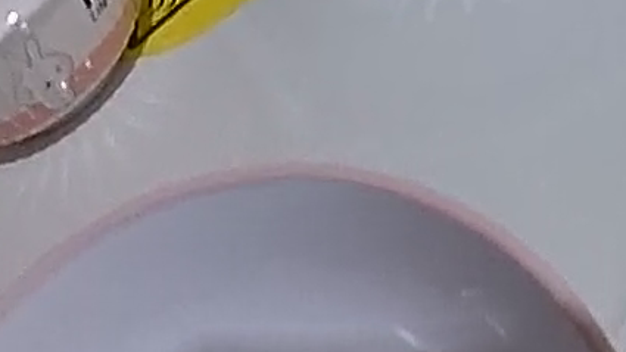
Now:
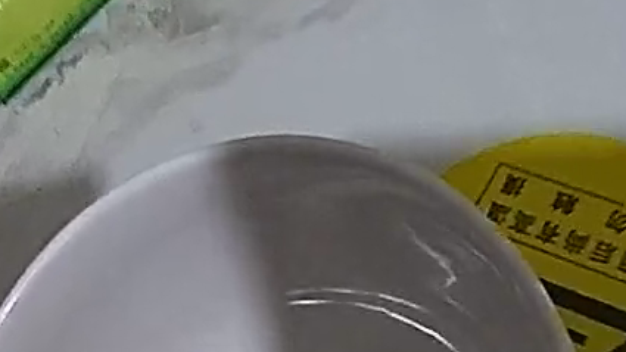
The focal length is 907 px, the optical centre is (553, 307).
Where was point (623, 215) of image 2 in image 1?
out of view
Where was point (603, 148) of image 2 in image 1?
out of view
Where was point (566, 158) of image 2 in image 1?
out of view
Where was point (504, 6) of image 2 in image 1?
out of view
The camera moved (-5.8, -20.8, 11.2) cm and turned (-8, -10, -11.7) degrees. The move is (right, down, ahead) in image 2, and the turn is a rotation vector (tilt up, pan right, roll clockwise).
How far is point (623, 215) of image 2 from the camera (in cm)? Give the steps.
Match in image 1: out of view, so can't triangulate
Depth by eye ≈ 22.1 cm
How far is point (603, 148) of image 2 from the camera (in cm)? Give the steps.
Match in image 1: out of view, so can't triangulate
Depth by eye ≈ 23.0 cm
